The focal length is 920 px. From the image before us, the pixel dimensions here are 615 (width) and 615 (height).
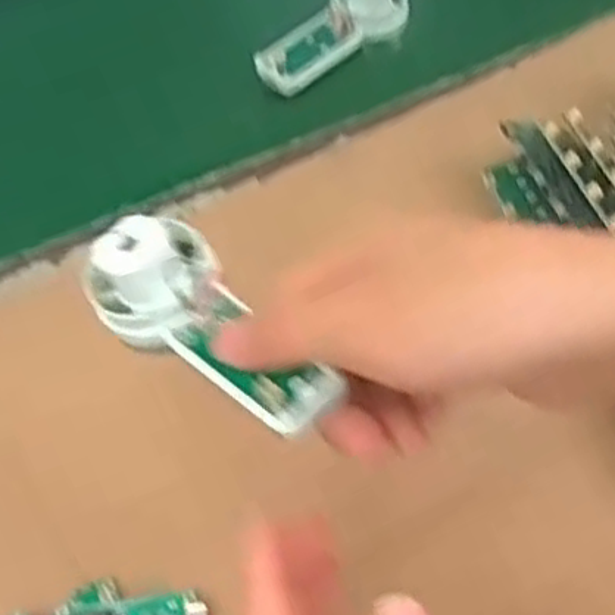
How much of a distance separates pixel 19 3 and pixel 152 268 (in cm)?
49.4

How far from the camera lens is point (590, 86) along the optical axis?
0.416 meters

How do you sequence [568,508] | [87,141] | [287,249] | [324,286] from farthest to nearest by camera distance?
1. [87,141]
2. [287,249]
3. [568,508]
4. [324,286]

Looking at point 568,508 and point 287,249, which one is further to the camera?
point 287,249

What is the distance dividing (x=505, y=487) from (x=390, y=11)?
0.898 feet

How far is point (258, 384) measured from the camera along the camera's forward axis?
0.270 meters

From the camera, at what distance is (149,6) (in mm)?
745

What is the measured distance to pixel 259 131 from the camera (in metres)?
0.771

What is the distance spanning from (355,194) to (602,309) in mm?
221

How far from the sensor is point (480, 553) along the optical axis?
348 mm

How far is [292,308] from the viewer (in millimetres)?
269

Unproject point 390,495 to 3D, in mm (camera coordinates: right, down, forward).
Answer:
(33, 74, 358)

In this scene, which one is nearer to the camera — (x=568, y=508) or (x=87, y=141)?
(x=568, y=508)

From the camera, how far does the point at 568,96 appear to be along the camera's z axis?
42.0cm

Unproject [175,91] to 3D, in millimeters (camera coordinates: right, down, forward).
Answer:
(-95, -158, 752)

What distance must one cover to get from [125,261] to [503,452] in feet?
0.536

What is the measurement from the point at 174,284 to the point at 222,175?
0.191 metres

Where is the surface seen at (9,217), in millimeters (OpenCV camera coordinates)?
(-205, -59, 703)

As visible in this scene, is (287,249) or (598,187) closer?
(598,187)

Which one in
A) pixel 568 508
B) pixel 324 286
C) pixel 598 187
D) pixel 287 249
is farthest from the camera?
pixel 287 249

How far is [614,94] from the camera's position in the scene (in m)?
0.409

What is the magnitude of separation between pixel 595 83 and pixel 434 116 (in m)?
0.075

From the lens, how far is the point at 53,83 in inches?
28.56
